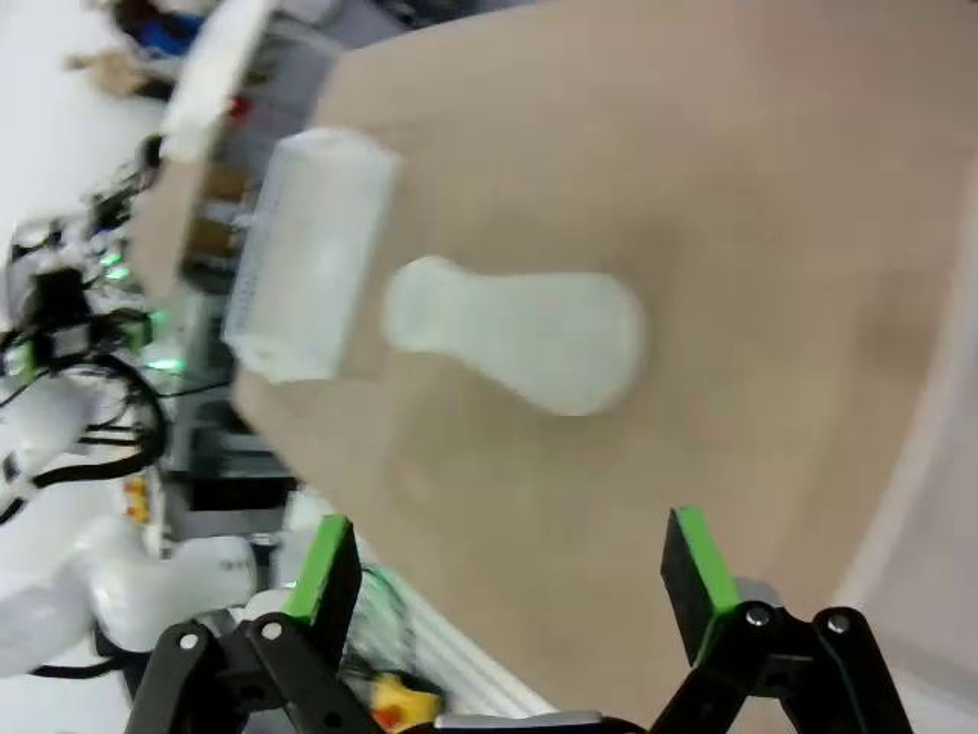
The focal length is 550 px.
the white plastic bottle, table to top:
17 cm
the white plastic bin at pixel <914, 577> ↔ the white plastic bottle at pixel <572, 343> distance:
25 cm
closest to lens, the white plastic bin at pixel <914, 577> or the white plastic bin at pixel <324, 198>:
the white plastic bin at pixel <914, 577>
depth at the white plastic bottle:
33 cm
